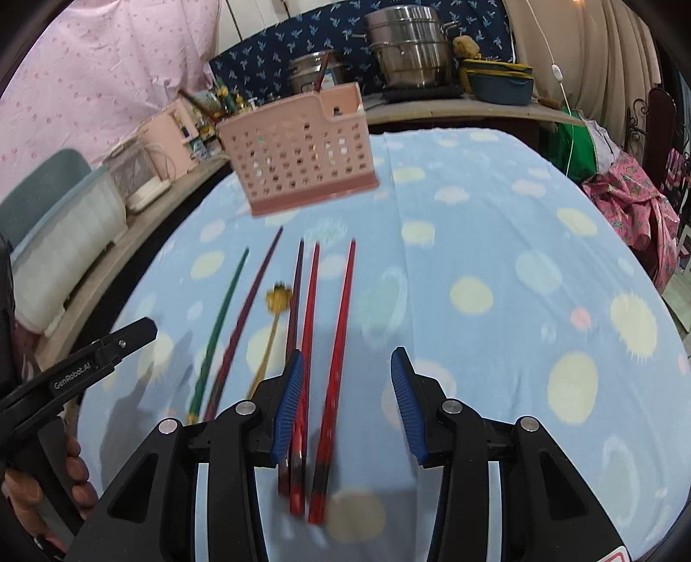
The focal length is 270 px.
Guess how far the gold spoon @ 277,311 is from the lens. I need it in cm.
~22.2 cm
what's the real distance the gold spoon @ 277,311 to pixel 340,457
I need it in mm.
~131 mm
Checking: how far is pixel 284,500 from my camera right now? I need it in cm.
~11.8 cm
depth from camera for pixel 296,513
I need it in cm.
~11.0 cm
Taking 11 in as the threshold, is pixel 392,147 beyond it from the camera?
Yes
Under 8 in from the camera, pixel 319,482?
Yes
